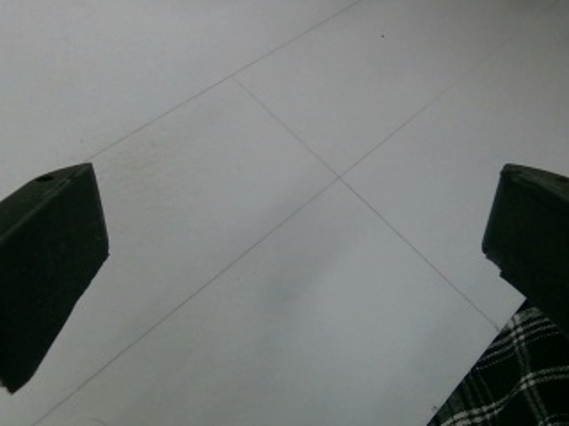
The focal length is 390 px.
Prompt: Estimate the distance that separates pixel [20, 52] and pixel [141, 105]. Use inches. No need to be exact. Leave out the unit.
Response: 3

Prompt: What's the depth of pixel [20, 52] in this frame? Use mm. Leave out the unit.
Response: 226

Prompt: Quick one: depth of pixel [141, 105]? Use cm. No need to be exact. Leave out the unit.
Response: 22

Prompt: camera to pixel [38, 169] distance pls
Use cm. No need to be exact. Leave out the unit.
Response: 19

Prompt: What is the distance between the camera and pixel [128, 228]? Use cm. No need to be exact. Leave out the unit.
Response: 19

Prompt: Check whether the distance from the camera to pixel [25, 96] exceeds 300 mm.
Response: No.

